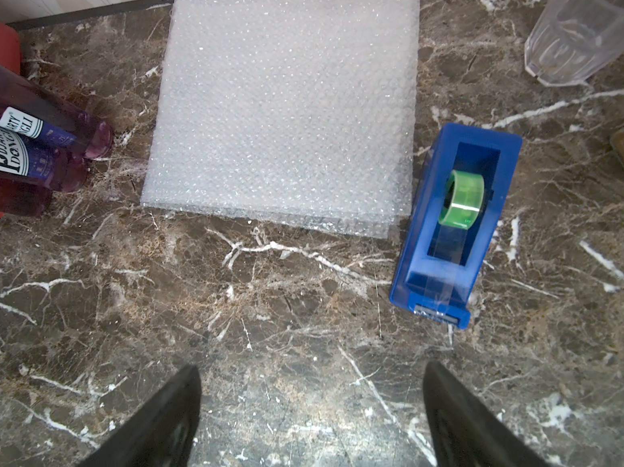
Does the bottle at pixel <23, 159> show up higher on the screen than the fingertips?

yes

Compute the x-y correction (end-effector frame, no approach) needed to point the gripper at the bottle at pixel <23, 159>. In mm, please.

320 millimeters left / 14 millimeters up

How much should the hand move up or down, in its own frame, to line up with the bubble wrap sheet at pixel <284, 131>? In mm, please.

39 millimeters up

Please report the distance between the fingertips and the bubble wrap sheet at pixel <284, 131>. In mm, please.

265 millimeters

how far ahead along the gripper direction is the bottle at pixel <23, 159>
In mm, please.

232 millimeters

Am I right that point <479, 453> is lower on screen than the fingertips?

yes

